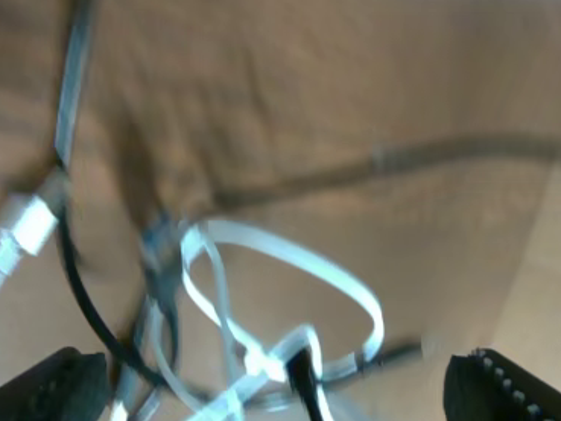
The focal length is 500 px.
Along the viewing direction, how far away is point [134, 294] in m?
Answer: 0.209 m
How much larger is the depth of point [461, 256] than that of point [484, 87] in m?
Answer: 0.101 m
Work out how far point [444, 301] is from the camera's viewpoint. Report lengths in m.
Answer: 0.539 m
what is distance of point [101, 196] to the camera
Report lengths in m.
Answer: 0.182 m
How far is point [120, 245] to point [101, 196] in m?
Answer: 0.023 m
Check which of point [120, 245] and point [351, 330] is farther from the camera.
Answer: Point [351, 330]
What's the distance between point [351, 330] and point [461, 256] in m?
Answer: 0.208 m
